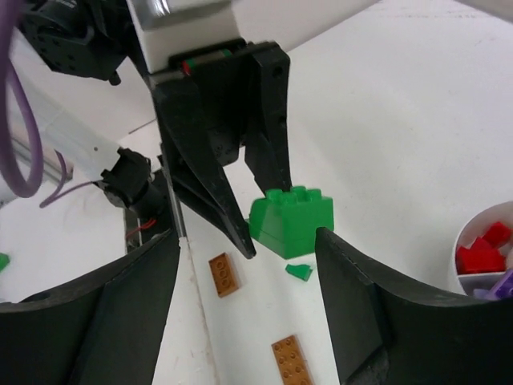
Query: If this photo were flipped vertically, which side of the purple lego at <501, 290> would the green lego at <285, 220> appear on, left or right?
Result: Left
Query: If the red lego at <498, 236> and the orange brick at <225, 280> traded places, would the red lego at <498, 236> end up to the left or right of the orange brick at <225, 280>?
Result: Left
Query: If you cropped inward from the right edge of this photo, which would be cut off first, the purple lego at <501, 290> or the green lego at <285, 220>?
Result: The purple lego
Query: Which fits the blank to make this false, farther from or closer to: 'the red lego at <498, 236> is ___ the camera than the orange brick at <225, 280>'?
Result: Farther from
Query: Imagine showing someone this image flipped left-to-right; which object would they see farther right, the orange brick at <225, 280> or the red lego at <498, 236>?
Result: The orange brick
